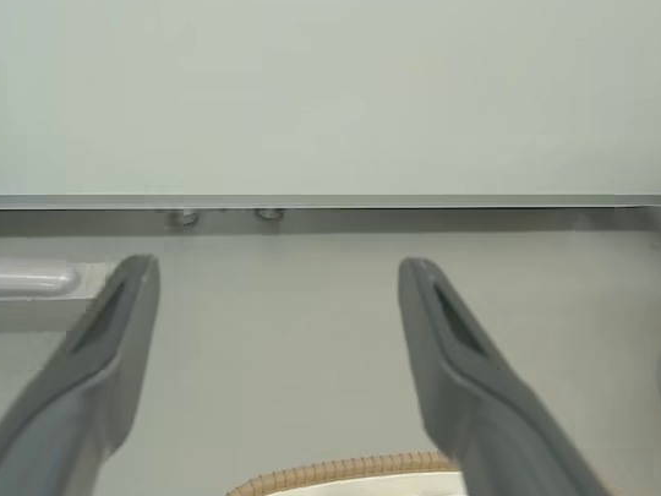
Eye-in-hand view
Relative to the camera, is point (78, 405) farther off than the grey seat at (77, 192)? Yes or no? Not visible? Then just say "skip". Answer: skip
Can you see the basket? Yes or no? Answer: Yes.
